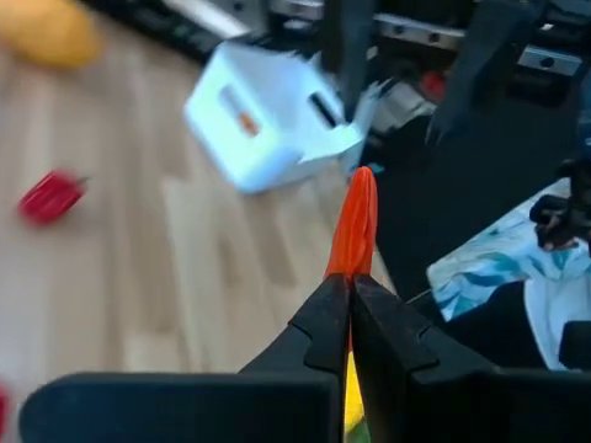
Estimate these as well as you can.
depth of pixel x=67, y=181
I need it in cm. 26.2cm.
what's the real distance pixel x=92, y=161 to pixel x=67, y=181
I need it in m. 0.057m.
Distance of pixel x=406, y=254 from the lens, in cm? 215.0cm.
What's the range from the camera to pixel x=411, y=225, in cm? 210.7cm.
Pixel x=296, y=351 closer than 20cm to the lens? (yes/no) Yes.
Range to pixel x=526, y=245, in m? 1.796m.
